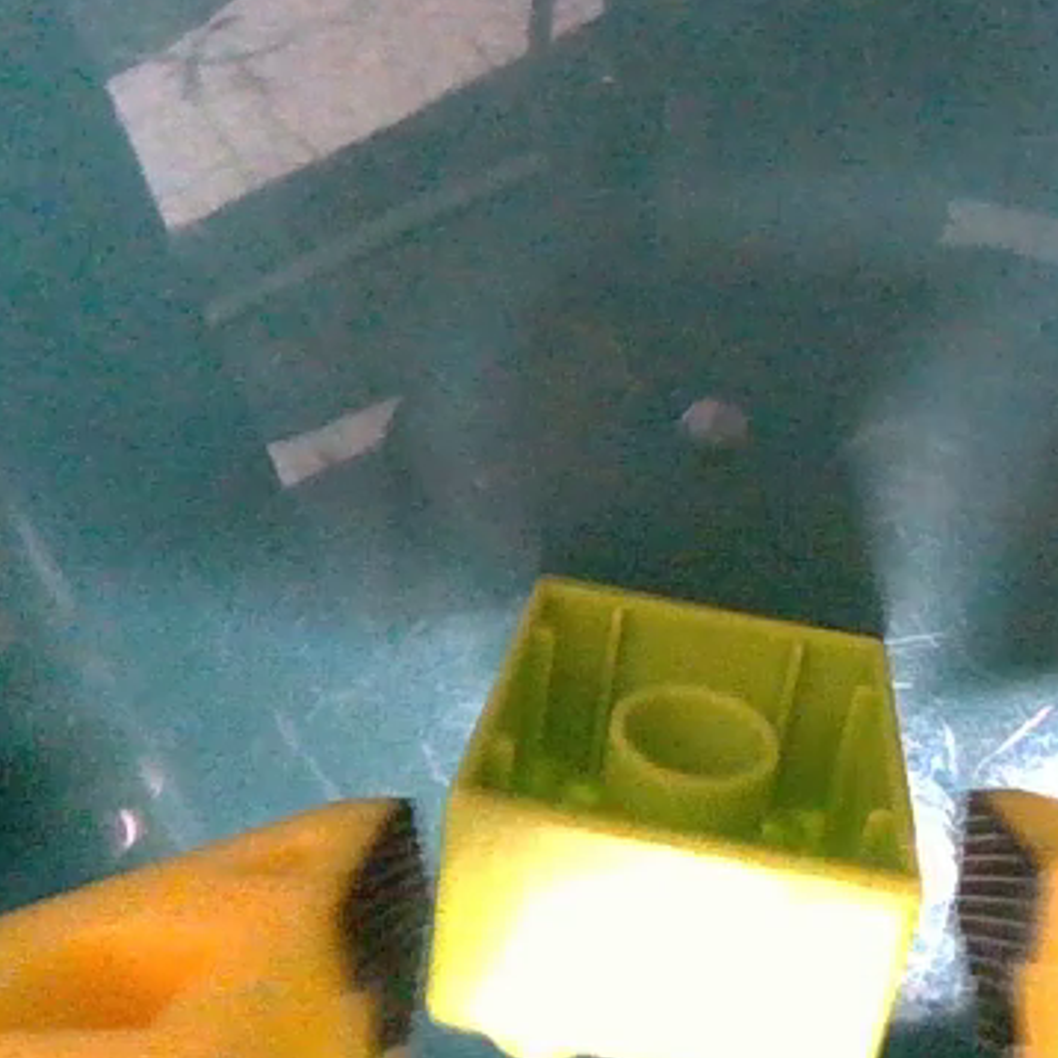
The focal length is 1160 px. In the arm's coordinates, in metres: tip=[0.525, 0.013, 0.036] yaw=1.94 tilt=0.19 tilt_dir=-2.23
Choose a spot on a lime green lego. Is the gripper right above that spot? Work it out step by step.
Lime green lego: pixel (678, 763)
Going straight down, the gripper lands at: (694, 846)
Gap right in the image ≈ 0.000 m
Gap up in the image ≈ 0.010 m
Image right, in the arm's axes = (cos(yaw), sin(yaw)) = (cos(1.94), sin(1.94)) = (-0.361, 0.933)
Image up, in the arm's axes = (-sin(yaw), cos(yaw)) = (-0.933, -0.361)
Move = gap right × image right + gap up × image up = 0.000 × (-0.361, 0.933) + 0.010 × (-0.933, -0.361) = (-0.009, -0.004) m
Target = tip + move = (0.525, 0.013) + (-0.009, -0.004) = (0.516, 0.009) m
Length of the move = √((-0.009)² + (-0.004)²) = 0.010 m
Lined up (within 0.02 m)? 0.010 < 0.02, so yes
